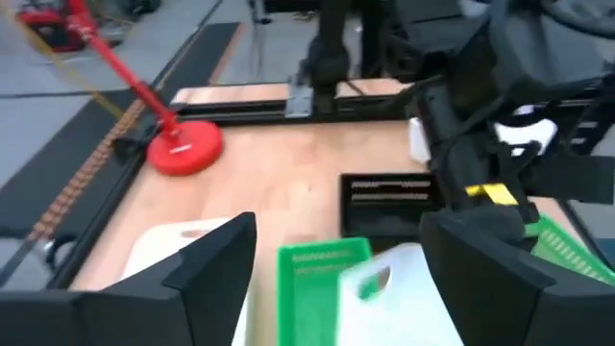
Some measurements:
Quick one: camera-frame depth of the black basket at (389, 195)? 49.0 cm
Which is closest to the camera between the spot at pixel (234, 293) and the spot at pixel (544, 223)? the spot at pixel (234, 293)
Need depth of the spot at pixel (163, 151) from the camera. 60.4 cm
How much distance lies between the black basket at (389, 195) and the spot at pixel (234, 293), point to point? 43.0 cm
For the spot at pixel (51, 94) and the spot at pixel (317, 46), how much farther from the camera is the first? 213.3 cm
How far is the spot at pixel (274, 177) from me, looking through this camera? 57.0 cm
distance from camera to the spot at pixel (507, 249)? 7.6 cm
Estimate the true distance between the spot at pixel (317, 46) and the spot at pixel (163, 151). 35.4 cm
